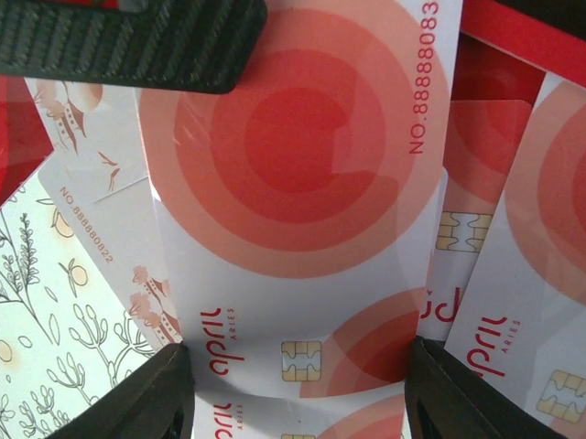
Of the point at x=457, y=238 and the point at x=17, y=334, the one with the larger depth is the point at x=17, y=334.
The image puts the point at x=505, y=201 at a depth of three inches.
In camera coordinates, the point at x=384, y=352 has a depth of four inches.
